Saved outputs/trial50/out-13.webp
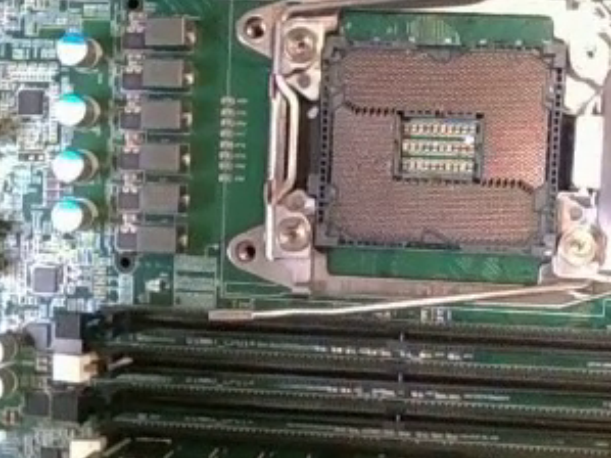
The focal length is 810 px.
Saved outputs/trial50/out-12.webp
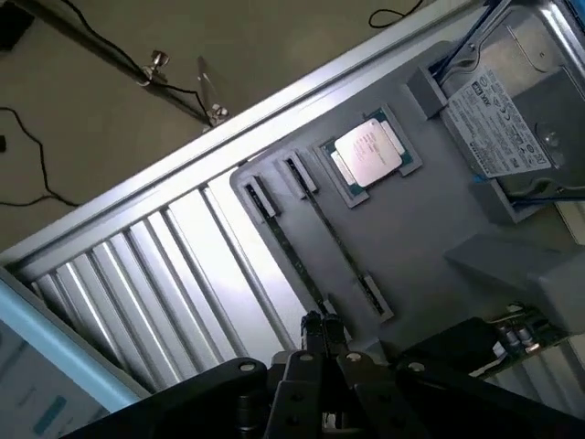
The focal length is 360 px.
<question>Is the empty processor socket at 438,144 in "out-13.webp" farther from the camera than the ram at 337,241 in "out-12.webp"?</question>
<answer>Nope.</answer>
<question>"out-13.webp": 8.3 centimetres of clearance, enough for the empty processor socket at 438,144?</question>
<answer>Yep.</answer>
